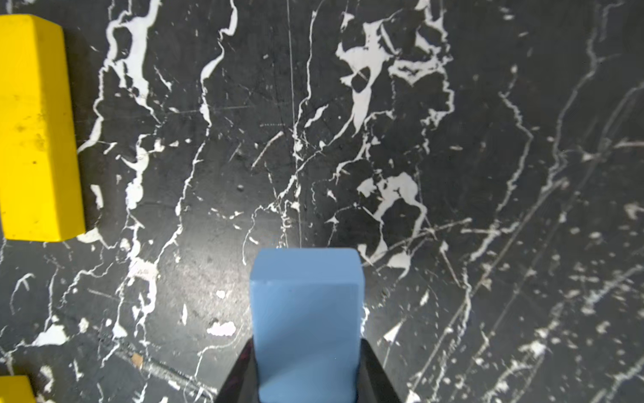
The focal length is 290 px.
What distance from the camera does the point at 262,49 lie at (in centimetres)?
11.6

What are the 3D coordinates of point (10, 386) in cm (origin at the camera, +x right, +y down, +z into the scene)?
(-16.9, 9.3, 15.1)

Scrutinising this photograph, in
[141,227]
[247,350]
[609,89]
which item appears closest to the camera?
[247,350]

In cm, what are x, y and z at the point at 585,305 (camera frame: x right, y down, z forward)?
(11.0, 4.0, 12.6)

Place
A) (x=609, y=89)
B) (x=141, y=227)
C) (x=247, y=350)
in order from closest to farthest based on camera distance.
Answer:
(x=247, y=350), (x=609, y=89), (x=141, y=227)

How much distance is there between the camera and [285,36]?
0.377 feet

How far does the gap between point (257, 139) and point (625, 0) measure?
14.4 cm

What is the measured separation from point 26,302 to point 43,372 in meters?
0.04

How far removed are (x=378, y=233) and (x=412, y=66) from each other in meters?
0.07

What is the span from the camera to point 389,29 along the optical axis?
0.366 ft

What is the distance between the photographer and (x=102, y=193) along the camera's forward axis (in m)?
0.13

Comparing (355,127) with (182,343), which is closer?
(355,127)

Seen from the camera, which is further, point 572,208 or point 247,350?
point 572,208

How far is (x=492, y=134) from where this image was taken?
0.12 metres

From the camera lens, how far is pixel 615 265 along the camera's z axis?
122mm

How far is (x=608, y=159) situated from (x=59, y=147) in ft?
0.75

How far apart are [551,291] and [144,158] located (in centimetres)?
18.7

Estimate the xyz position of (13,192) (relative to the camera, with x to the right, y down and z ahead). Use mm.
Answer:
(-138, -4, 122)

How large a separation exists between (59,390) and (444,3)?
0.26 meters

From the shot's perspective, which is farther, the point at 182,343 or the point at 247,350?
the point at 182,343

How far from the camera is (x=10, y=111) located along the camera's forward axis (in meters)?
0.12

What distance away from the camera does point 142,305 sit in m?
0.14

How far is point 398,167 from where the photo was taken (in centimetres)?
12.1
